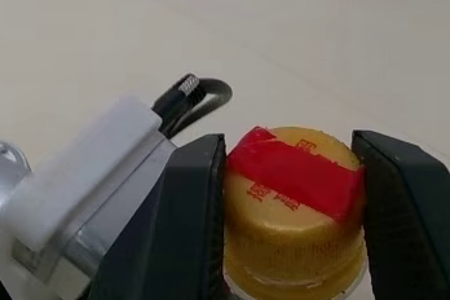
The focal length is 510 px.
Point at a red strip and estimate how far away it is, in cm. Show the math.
Position in the image: (301, 175)
Edge pixels: (239, 143), (355, 198)
Apparent size = sqrt((355 - 239)^2 + (198 - 143)^2) = 128 px
True size ≈ 2.2 cm
Depth = focal length * true size / apparent size = 510 * 2.2 / 128 = 8.8 cm
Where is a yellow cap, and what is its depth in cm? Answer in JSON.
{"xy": [292, 256], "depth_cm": 8.4}
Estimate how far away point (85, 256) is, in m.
0.12
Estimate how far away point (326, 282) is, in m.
0.09
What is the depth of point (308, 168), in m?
0.09
